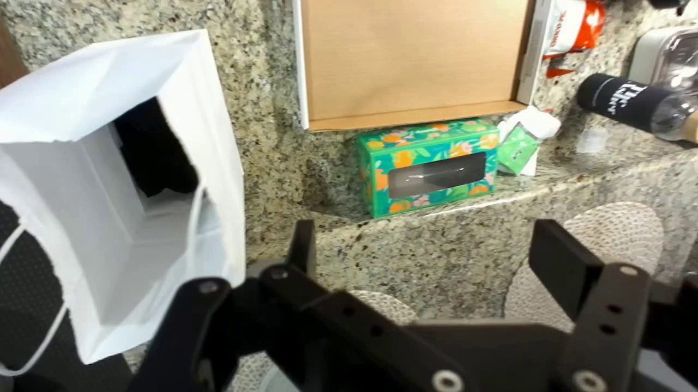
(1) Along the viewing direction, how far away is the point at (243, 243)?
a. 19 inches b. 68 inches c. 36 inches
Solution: a.
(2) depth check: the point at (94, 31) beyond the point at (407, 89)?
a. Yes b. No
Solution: b.
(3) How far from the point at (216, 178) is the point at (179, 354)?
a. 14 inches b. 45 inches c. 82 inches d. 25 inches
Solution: a.
